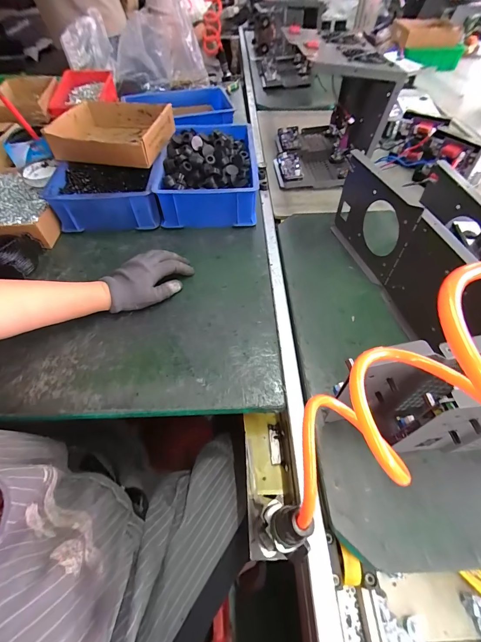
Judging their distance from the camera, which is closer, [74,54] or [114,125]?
[114,125]

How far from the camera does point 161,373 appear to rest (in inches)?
16.64

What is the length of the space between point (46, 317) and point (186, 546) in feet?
1.208

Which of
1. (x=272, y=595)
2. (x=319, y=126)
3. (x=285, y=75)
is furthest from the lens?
(x=285, y=75)

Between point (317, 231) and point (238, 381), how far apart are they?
0.357 metres

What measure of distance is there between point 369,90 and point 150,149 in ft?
1.594

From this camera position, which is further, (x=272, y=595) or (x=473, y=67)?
(x=473, y=67)

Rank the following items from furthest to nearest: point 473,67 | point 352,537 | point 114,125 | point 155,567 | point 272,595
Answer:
point 473,67 → point 272,595 → point 114,125 → point 155,567 → point 352,537

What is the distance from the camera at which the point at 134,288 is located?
0.455 meters

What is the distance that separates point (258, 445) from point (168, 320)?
23.3 cm

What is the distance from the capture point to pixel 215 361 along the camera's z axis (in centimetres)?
43.8

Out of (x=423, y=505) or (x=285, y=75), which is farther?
(x=285, y=75)

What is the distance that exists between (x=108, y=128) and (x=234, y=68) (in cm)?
144.2

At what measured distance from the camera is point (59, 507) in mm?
342

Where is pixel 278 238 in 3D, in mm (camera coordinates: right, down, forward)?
(77, -167, 598)

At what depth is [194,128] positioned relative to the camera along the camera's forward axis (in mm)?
706

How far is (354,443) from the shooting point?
1.184 feet

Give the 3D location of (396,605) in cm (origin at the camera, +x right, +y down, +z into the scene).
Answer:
(17.5, 31.8, 33.3)

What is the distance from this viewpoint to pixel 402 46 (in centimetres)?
110.1

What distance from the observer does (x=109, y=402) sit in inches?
15.60

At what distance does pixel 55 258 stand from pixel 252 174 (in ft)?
1.340

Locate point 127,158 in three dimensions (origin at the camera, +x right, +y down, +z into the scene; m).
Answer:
(-0.218, -0.314, 0.575)

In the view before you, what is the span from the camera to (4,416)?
0.383 metres
